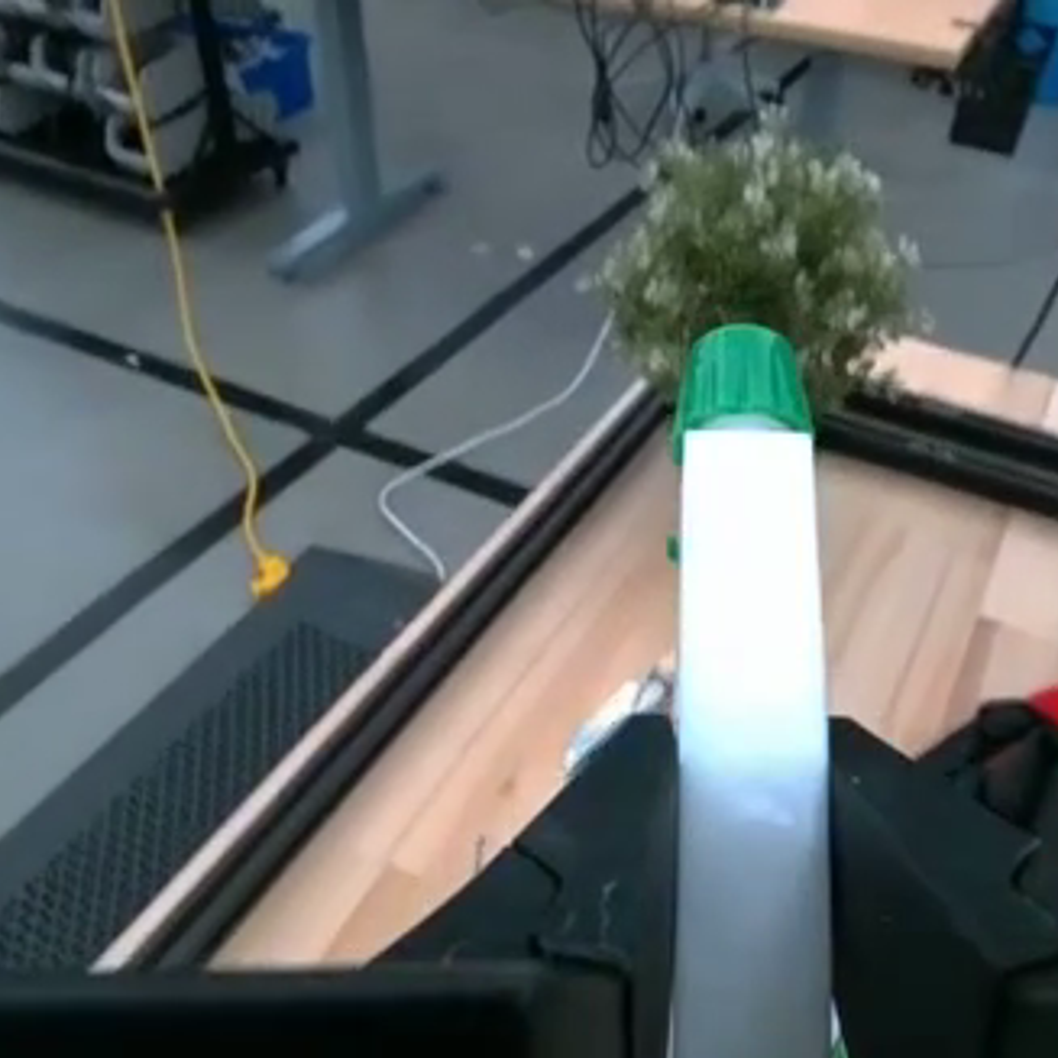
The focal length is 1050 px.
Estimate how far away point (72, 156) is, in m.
2.79
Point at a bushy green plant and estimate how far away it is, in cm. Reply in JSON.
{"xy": [758, 244], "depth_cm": 55.9}
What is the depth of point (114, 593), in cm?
180.4
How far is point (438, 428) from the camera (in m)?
2.22
